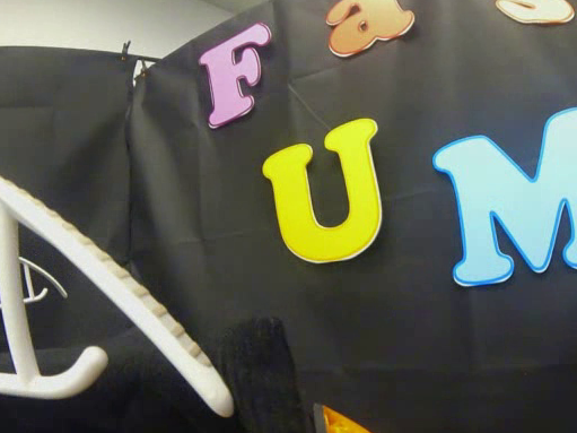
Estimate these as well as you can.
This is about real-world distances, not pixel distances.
Determine the distance from the point at (361, 388) to the point at (239, 85).
Answer:
About 89.0 centimetres
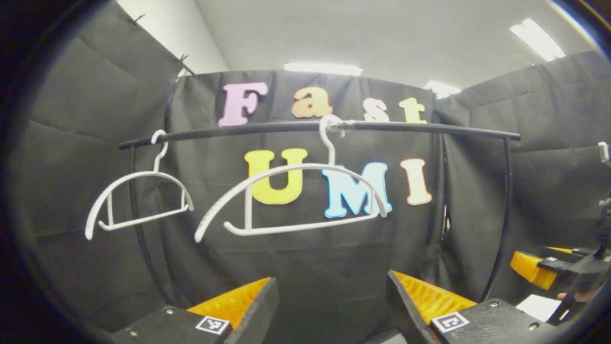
Determine the distance from the point at (353, 53) to the point at (202, 109).
Answer:
About 267.1 centimetres
